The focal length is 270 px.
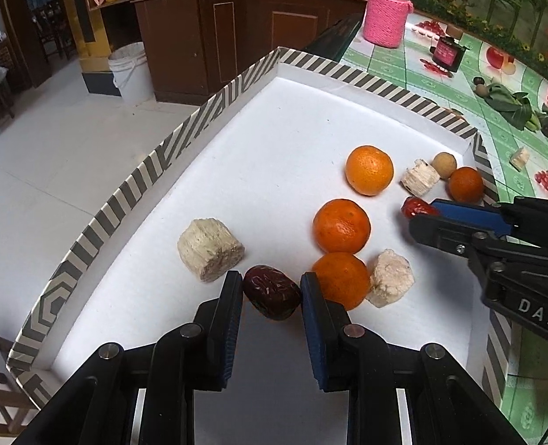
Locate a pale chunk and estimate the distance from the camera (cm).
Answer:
(211, 248), 12.2 cm

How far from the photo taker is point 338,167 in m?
0.197

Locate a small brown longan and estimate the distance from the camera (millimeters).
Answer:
(445,165), 193 millimeters

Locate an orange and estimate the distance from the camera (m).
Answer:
[340, 279], 0.123 m

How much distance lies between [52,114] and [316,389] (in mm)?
2547

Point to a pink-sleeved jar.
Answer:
[389, 7]

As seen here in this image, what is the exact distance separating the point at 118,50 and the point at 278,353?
201.9cm

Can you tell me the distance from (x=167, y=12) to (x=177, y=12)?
0.063 meters

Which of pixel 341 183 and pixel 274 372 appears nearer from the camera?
pixel 274 372

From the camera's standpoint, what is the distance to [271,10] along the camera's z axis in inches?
41.26

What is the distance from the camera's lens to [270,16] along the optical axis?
1.077 m

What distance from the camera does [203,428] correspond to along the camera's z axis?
99 millimetres

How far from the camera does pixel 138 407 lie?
94 millimetres

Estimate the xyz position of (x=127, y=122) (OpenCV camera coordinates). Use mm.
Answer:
(-903, -611, 1417)

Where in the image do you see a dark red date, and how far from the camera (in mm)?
(272,297), 112 mm

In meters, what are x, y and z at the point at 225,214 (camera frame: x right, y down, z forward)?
(-0.030, -0.005, 0.165)

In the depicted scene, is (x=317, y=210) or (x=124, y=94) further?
(x=124, y=94)

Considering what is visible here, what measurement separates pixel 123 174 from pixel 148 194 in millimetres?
1254

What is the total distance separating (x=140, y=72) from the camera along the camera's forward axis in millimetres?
1372

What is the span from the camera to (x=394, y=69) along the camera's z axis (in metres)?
0.342

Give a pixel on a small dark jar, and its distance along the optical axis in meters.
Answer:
(445, 53), 0.361 meters

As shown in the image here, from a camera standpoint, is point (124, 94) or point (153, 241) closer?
point (153, 241)

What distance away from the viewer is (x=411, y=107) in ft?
0.745
